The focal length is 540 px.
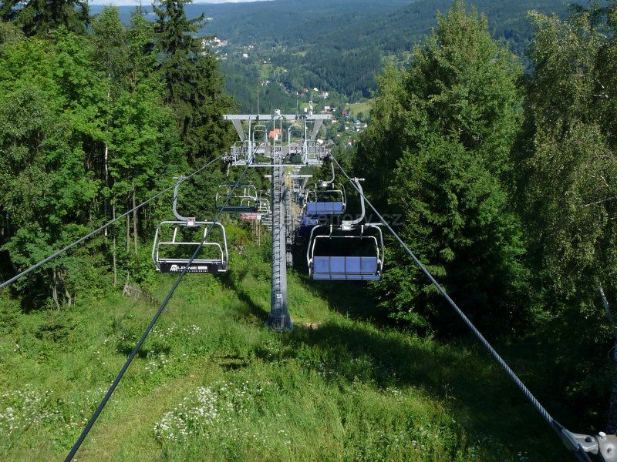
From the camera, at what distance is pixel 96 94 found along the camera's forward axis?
1855 cm

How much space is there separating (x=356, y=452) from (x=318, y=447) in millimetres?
627

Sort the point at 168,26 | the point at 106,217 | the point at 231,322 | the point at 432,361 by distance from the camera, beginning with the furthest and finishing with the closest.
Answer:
the point at 168,26, the point at 106,217, the point at 231,322, the point at 432,361

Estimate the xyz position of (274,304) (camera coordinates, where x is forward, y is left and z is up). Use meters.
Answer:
(16.88, 1.06, -2.32)

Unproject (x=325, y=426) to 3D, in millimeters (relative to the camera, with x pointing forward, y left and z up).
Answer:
(9641, -298, -3532)

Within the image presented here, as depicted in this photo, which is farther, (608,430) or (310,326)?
(310,326)

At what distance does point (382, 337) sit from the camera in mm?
16484

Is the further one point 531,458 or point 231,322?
point 231,322

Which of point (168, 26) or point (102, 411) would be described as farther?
point (168, 26)

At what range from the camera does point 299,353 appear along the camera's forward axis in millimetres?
13352

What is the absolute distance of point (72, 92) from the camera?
60.7 feet

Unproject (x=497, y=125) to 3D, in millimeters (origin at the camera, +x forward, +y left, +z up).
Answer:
(22844, -8073, 4488)

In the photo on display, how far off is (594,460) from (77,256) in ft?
49.9

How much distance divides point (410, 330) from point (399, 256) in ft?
8.40

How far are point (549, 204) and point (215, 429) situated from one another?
23.9 ft

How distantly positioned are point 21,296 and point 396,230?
44.3ft

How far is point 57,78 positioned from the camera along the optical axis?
59.2 ft

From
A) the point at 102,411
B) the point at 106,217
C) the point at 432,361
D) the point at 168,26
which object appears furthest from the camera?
the point at 168,26

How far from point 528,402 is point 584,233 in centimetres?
469

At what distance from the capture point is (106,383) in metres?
12.3

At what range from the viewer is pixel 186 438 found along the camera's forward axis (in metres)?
9.38

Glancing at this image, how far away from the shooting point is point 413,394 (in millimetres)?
11523

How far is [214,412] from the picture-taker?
10312mm
